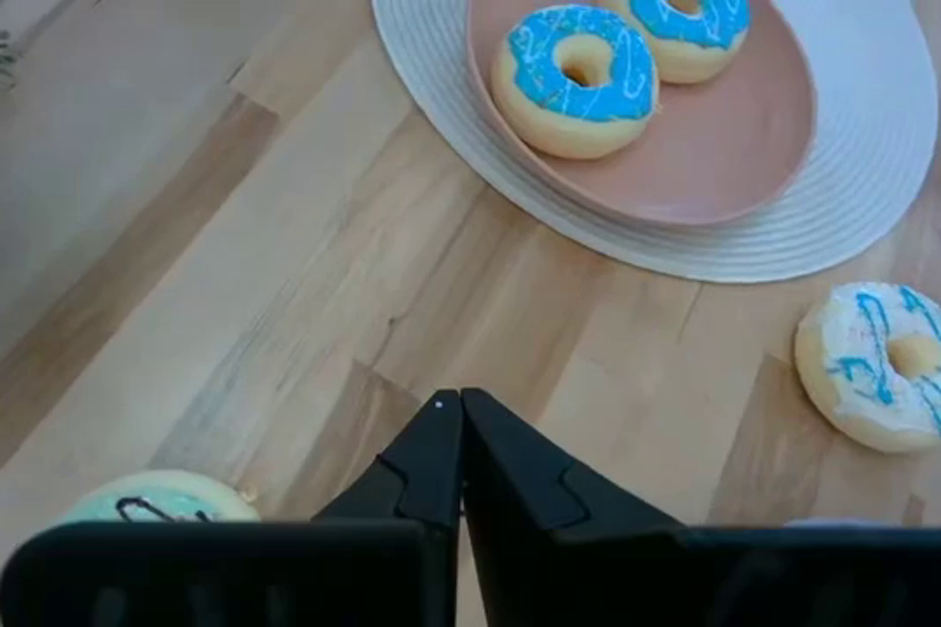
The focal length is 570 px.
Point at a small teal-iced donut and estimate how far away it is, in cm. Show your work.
Location: (572, 77)
Edge pixels: (492, 81), (657, 81)
Size in the image = 657 - 492 = 165 px
Physical size ~ 8.2 cm
Depth = focal length * physical size / size in the image = 570 * 8.2 / 165 = 28.3 cm
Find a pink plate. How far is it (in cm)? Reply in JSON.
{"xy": [711, 162], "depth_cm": 30.0}
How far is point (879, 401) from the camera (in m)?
0.25
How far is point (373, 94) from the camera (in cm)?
29.1
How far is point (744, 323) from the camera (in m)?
0.28
